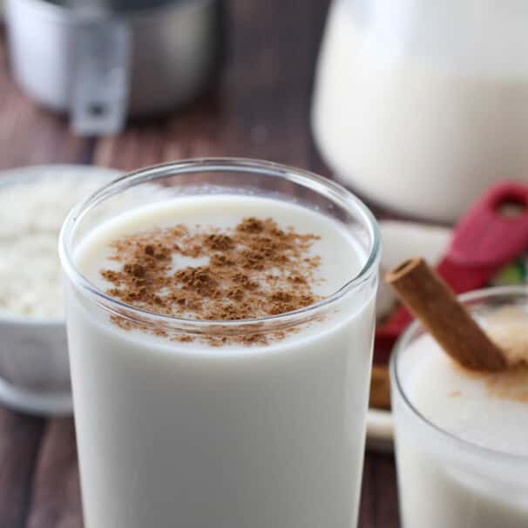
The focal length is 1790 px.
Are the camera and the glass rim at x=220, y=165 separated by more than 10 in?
Yep.
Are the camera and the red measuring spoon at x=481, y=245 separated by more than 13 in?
Yep.
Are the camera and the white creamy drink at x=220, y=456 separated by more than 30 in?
Nope.
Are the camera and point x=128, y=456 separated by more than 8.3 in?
Yep.
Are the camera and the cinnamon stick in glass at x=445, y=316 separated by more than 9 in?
Yep.
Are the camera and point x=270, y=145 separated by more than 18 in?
Yep.
